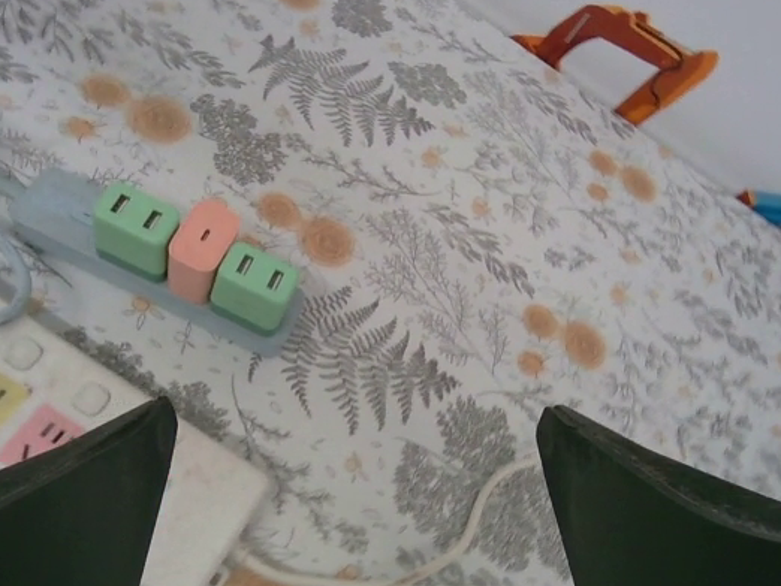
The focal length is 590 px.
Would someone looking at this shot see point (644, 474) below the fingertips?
Yes.
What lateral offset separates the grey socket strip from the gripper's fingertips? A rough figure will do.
177 millimeters to the left or so.
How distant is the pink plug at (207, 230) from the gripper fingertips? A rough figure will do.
That's about 203 millimeters.
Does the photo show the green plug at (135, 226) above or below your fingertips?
In the photo, the green plug at (135, 226) is above the fingertips.
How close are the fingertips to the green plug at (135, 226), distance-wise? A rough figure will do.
Something like 206 millimeters.
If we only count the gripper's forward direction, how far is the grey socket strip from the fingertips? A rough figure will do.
187 millimeters in the pointing direction.
